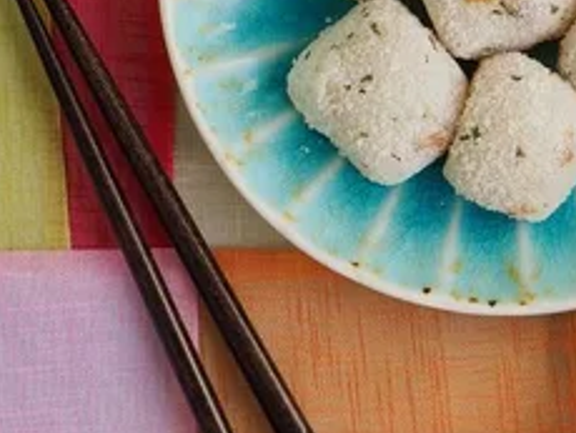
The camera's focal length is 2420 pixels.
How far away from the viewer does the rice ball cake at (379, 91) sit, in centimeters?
49.3 centimeters
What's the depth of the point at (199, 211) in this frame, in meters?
0.531 meters
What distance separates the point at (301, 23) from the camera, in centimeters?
51.3 centimeters
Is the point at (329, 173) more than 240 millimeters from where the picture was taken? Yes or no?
yes
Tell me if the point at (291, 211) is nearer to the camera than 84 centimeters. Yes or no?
yes
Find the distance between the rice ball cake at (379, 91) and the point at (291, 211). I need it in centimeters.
3.5 centimeters
